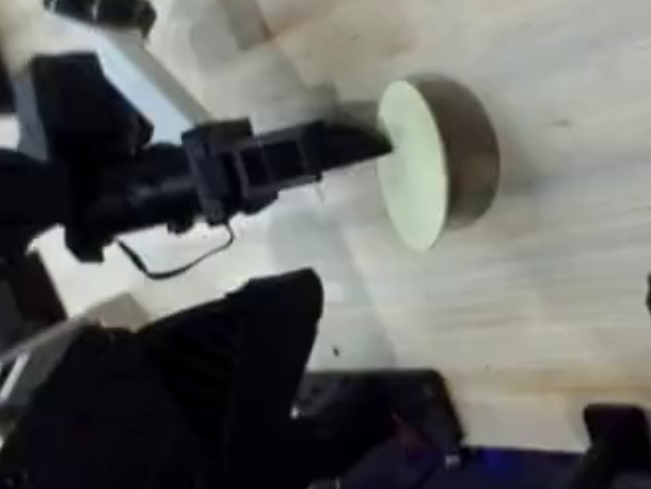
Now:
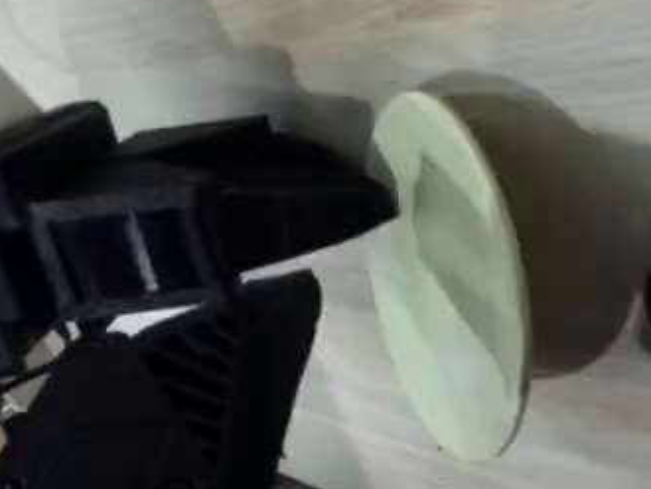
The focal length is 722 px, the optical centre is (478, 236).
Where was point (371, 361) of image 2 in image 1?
[387, 254]
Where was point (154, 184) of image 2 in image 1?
[285, 130]
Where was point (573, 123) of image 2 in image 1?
[461, 86]
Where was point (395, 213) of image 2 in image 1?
[391, 148]
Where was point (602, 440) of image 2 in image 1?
[502, 250]
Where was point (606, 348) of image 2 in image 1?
[494, 194]
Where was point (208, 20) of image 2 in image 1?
[292, 77]
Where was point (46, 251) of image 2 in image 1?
[239, 162]
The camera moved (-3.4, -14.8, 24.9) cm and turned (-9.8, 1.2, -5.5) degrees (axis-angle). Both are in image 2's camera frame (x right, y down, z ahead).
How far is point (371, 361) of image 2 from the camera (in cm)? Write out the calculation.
Same point in image 1: (387, 254)
Lens distortion: small
With the camera's turn undone = (387, 254) rotated by (9.8, -1.2, 5.5) degrees = (375, 120)
Parallax in y = 120 - 361 = -241 px
Pixels from centre = 120 - 236 = -116 px
Depth = (focal length · move down - pixels from centre · move ahead) / parallax = (722 · (-14.8) - (-116) · 24.9) / (-241) = (-10685.6 - (-2888.4)) / (-241) = -7797.2 / (-241) = 32.4 cm
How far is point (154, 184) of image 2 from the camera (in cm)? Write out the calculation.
Same point in image 1: (285, 130)
Lens distortion: small
With the camera's turn undone = (285, 130) rotated by (9.8, -1.2, 5.5) degrees = (278, -22)
Parallax in y = -22 - 184 = -206 px
Pixels from centre = -22 - 236 = -258 px
Depth = (focal length · move down - pixels from centre · move ahead) / parallax = (722 · (-14.8) - (-258) · 24.9) / (-206) = (-10685.6 - (-6424.2)) / (-206) = -4261.4 / (-206) = 20.7 cm
